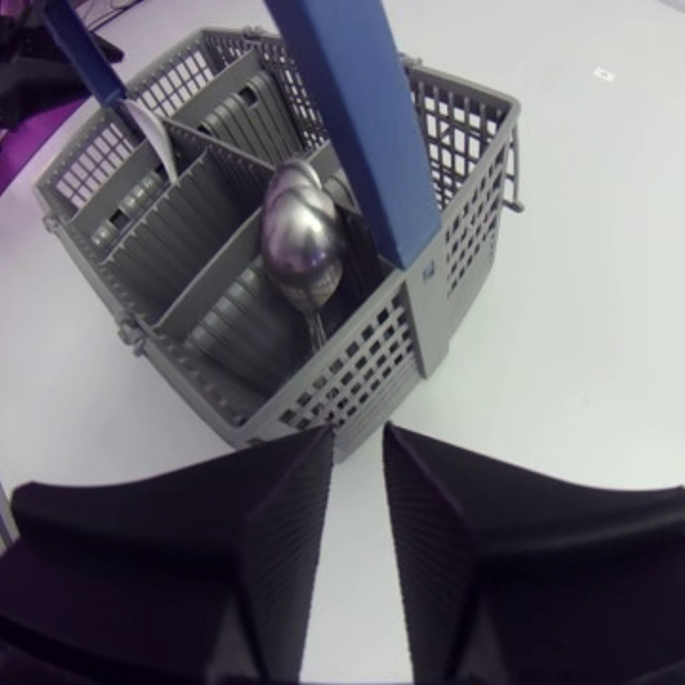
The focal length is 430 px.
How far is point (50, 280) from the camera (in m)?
0.33
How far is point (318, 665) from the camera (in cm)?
17.4
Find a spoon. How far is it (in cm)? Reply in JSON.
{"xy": [301, 240], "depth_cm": 13.7}
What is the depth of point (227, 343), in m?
0.17
